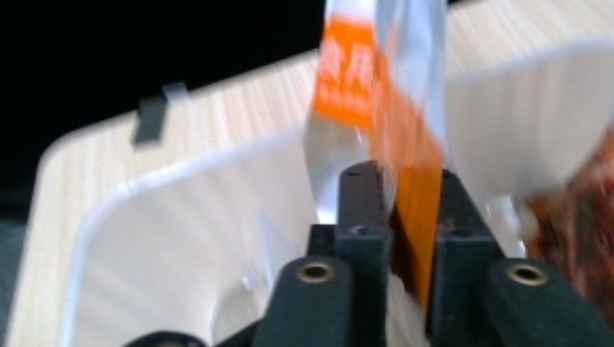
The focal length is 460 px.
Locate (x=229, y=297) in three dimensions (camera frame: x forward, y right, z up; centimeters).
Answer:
(25.0, -4.0, -6.6)

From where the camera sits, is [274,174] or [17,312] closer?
[274,174]

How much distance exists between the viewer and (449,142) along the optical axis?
0.205m

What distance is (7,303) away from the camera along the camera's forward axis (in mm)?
1095

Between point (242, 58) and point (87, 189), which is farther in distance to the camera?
point (242, 58)

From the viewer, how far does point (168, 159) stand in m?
0.328

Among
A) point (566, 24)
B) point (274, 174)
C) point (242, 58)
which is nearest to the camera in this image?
point (274, 174)

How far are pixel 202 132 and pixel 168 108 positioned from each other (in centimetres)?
4.5

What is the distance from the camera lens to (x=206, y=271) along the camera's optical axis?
9.26 inches

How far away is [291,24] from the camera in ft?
2.738

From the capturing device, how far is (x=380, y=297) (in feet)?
0.256

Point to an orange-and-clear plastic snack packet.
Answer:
[382,111]

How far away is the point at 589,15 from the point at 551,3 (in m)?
0.030

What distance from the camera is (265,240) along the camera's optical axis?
229 mm

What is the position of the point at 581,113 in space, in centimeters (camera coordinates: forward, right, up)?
(20.4, 12.9, 2.8)

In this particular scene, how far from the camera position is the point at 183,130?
0.342m

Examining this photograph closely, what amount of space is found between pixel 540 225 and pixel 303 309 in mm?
201

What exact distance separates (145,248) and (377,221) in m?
0.145
